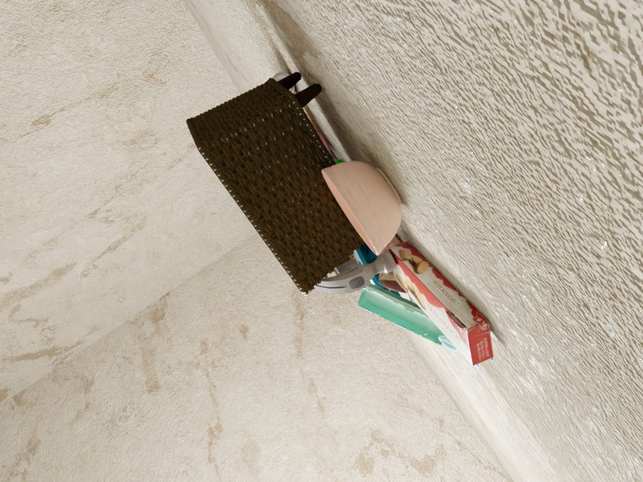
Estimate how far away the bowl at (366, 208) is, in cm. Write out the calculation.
Edges: (325, 168), (381, 253)
Actual span ≈ 15.3 cm
Span in pixels = √((381 - 325)² + (253 - 168)²) = 102 px
Focal length ≈ 610 px
Distance from the camera = focal length × actual span / span in pixels = 610 × 15.3 / 102 = 91.5 cm
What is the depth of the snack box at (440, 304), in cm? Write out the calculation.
Edges: (390, 247), (493, 357)
Actual span ≈ 24.3 cm
Span in pixels = √((493 - 390)² + (357 - 247)²) = 151 px
Distance from the camera = focal length × actual span / span in pixels = 610 × 24.3 / 151 = 98.2 cm
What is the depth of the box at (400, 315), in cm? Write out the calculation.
Edges: (357, 300), (454, 347)
Actual span ≈ 20.2 cm
Span in pixels = √((454 - 357)² + (347 - 300)²) = 108 px
Distance from the camera = focal length × actual span / span in pixels = 610 × 20.2 / 108 = 114.1 cm
